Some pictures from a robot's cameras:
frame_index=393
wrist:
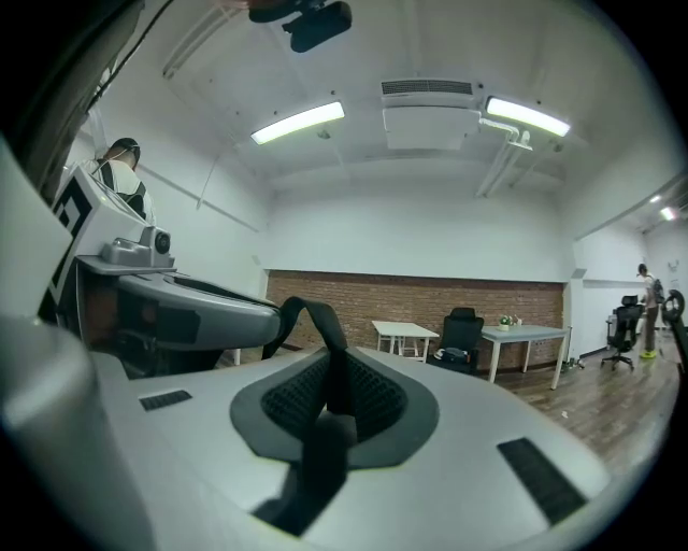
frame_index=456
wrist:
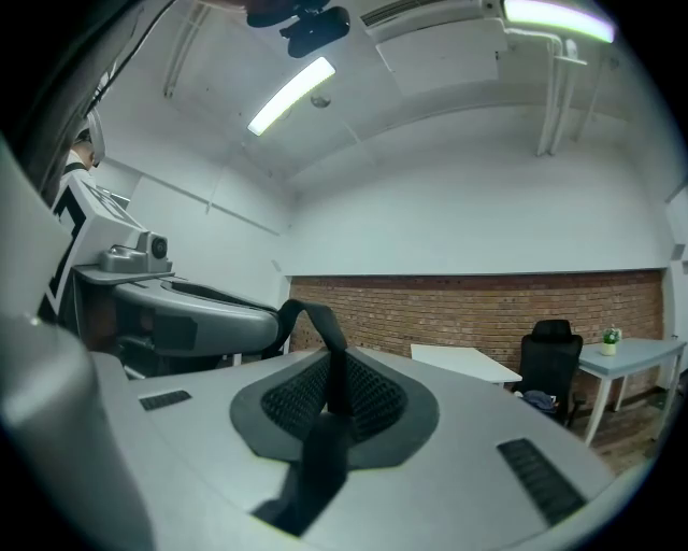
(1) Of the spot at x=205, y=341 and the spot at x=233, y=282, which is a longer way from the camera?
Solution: the spot at x=233, y=282
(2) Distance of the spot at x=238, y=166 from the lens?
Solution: about 2.15 m
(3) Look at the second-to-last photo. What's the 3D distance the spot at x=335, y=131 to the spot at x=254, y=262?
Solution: about 2.63 m
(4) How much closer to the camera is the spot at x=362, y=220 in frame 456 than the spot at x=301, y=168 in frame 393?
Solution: 0.55 m
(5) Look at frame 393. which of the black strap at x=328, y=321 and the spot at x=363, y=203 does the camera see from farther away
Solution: the spot at x=363, y=203
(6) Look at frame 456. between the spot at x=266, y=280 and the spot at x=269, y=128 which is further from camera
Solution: the spot at x=266, y=280
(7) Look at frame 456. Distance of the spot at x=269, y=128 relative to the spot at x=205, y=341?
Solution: about 2.82 m
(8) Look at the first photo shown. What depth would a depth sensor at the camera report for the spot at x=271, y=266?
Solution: about 2.98 m
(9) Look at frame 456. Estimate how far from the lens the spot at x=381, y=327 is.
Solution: about 1.74 m
